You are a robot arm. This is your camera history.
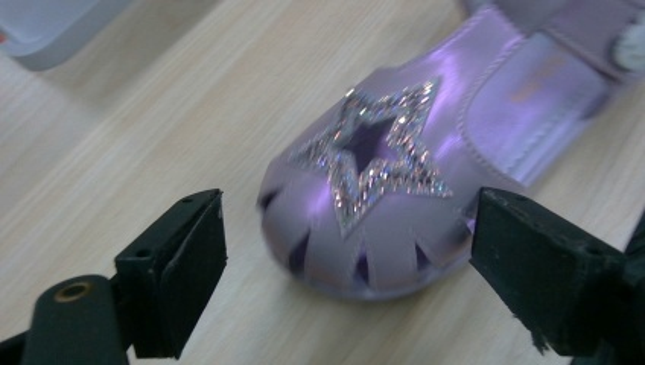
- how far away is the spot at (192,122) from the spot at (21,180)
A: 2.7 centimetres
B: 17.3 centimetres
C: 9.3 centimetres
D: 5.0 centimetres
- C
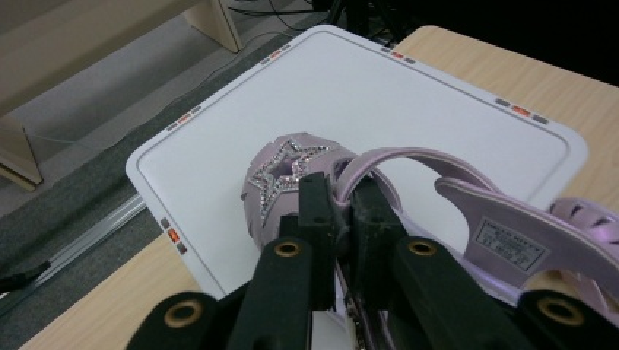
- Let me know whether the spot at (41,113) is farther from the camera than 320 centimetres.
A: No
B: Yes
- A
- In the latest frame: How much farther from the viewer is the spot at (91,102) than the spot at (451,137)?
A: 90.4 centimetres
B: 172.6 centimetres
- B
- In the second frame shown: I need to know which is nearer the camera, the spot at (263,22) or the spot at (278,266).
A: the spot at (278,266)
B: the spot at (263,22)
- A
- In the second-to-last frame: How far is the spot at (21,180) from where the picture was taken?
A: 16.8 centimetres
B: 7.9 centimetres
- A
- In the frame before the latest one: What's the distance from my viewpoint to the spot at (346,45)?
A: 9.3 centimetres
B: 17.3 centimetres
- B
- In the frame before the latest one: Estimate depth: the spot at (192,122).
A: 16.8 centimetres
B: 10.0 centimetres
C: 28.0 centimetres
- A
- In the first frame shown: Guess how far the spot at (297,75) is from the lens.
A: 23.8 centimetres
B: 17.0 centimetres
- B
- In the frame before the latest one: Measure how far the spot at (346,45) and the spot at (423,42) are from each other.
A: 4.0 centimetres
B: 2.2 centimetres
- A
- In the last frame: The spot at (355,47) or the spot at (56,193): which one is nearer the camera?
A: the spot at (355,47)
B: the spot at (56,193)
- A
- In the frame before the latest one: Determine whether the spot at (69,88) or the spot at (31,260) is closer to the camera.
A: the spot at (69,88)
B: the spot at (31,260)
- B
